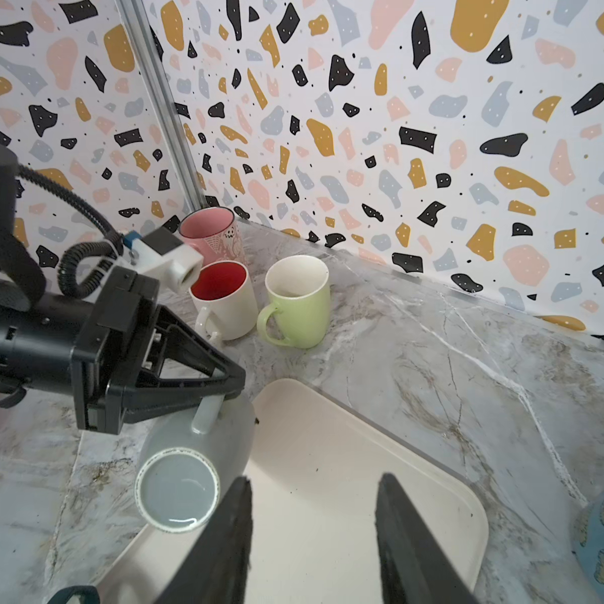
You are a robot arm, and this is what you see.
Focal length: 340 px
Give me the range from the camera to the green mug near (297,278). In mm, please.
approx. 467mm
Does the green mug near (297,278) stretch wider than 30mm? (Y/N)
Y
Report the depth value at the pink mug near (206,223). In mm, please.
approx. 549mm
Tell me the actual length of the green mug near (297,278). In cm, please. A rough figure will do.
approx. 12cm
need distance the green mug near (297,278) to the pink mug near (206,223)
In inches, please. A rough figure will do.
approx. 8in
